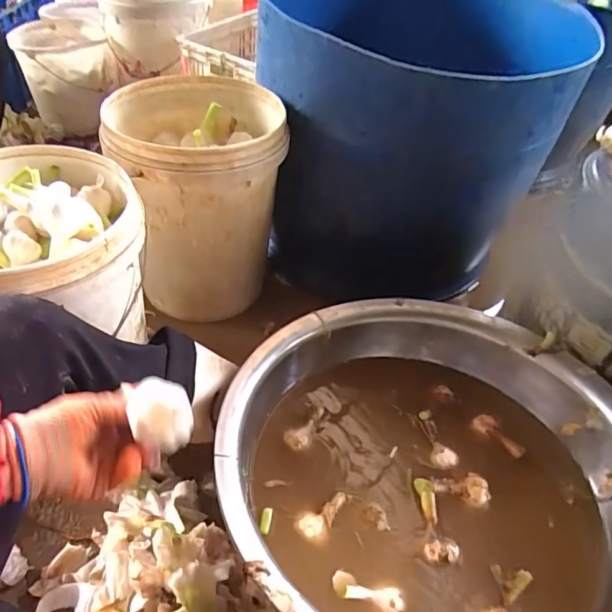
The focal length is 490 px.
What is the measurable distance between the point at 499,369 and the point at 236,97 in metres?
0.70

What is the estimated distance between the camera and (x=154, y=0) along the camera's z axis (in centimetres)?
138.6

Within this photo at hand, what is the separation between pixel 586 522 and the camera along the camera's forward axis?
0.71 metres

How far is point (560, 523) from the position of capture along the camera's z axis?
71.1 cm

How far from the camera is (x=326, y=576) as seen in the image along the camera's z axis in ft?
1.93

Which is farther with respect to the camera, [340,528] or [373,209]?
[373,209]

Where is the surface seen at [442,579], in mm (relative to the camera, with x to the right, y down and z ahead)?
(168, 343, 608)

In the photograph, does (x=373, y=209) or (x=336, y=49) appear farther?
(x=373, y=209)

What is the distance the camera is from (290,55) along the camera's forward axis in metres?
0.93

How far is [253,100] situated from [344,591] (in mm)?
855

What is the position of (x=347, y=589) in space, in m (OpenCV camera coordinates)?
(0.050, 0.347, 0.576)

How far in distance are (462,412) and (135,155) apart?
2.181 feet

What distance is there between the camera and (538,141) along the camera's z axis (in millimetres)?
960

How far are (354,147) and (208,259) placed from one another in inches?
13.03

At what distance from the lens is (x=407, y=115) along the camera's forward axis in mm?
888

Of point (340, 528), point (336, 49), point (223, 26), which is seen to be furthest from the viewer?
point (223, 26)

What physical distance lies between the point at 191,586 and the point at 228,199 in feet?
1.92

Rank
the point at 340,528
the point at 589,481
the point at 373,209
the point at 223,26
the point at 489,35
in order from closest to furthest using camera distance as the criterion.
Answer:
the point at 340,528 < the point at 589,481 < the point at 373,209 < the point at 489,35 < the point at 223,26

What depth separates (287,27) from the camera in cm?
88.6

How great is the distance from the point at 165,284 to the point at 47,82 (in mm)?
922

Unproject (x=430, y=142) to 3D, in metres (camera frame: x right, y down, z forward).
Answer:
(0.204, -0.272, 0.926)

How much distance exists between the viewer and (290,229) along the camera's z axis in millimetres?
1128
